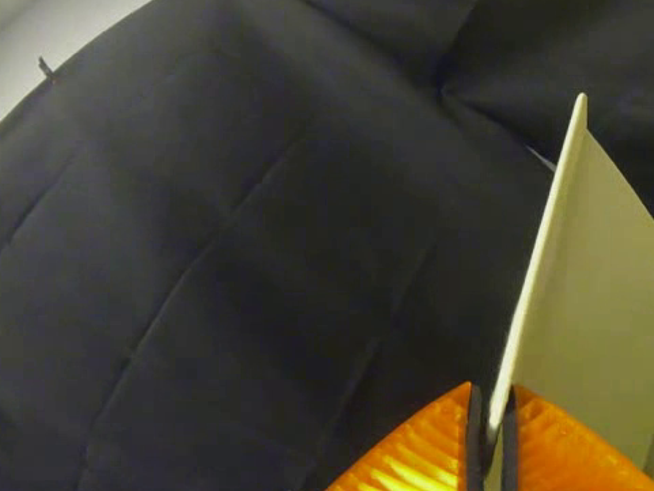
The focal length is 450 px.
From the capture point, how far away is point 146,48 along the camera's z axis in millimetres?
917

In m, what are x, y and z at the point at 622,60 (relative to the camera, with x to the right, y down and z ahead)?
(0.494, -0.382, 0.594)

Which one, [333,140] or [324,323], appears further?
[333,140]

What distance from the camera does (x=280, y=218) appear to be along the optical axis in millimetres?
829

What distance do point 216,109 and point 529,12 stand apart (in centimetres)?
65.2

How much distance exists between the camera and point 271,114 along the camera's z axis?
2.907 feet

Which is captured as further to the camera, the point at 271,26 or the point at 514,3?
the point at 271,26

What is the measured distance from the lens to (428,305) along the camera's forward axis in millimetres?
810

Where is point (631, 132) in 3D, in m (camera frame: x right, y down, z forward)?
(0.587, -0.259, 0.703)

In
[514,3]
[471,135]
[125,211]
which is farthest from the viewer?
[471,135]

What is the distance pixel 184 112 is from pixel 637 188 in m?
1.016

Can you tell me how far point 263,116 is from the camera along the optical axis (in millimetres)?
883

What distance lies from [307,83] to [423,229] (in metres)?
0.436

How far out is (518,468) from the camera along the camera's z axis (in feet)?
0.292

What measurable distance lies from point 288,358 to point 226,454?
0.796ft

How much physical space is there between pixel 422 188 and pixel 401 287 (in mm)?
235

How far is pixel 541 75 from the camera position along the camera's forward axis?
742 millimetres

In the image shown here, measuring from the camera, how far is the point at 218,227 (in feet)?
2.673

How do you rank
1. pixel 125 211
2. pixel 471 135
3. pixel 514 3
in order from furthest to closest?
pixel 471 135
pixel 125 211
pixel 514 3

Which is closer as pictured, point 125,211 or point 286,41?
point 125,211

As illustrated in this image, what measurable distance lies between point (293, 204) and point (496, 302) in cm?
44.7

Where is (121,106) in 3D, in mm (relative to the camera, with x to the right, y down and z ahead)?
(-480, -315, 866)

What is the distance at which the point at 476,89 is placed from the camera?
0.884 metres
